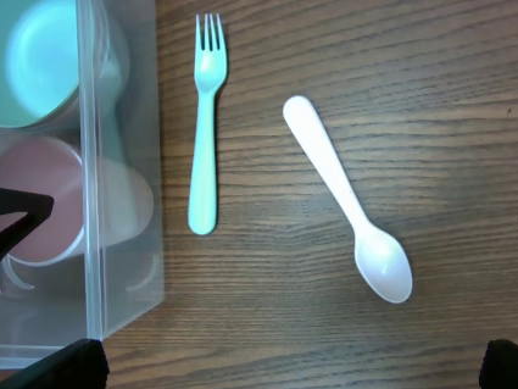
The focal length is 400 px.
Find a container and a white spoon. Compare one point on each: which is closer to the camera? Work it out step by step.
Container: pixel (40, 306), depth ≈ 32.8 cm
White spoon: pixel (379, 254), depth ≈ 26.8 cm
Compare the depths: 26.8 < 32.8
Closer to the camera: white spoon
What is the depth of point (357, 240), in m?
0.27
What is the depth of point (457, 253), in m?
0.27
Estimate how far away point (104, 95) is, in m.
0.22
